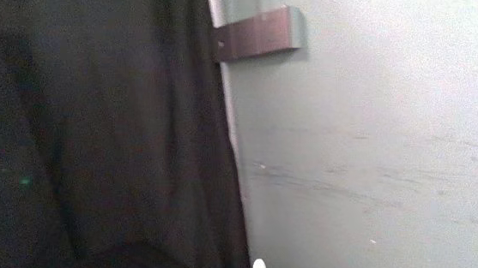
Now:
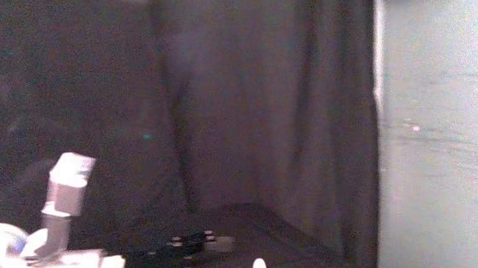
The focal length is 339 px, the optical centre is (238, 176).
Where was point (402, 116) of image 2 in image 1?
[251, 157]
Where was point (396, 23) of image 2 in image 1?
[239, 84]
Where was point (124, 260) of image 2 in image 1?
out of view
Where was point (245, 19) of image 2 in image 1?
[113, 82]
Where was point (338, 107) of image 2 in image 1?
[203, 151]
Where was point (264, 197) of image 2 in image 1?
[148, 232]
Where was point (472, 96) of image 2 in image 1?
[294, 144]
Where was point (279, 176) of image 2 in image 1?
[159, 213]
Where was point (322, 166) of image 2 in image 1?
[195, 200]
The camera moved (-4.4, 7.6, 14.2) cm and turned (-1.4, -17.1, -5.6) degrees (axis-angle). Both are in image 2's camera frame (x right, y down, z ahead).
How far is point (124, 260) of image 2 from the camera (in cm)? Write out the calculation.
In image 1: out of view, so can't triangulate
Estimated depth ≈ 39.2 cm
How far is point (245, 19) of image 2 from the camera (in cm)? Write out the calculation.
In image 1: (113, 82)
Lens distortion: small
With the camera's turn undone = (113, 82) rotated by (1.4, 17.1, 5.6) degrees = (228, 72)
Shift in y = 72 − 19 = 53 px
Pixels from centre = 72 − 176 = -104 px
Depth = (focal length × move down − pixels from centre × move ahead) / shift = (339 × 7.6 − (-104) × 14.2) / 53 = (2576.4 − (-1476.8)) / 53 = 4053.2 / 53 = 76.5 cm
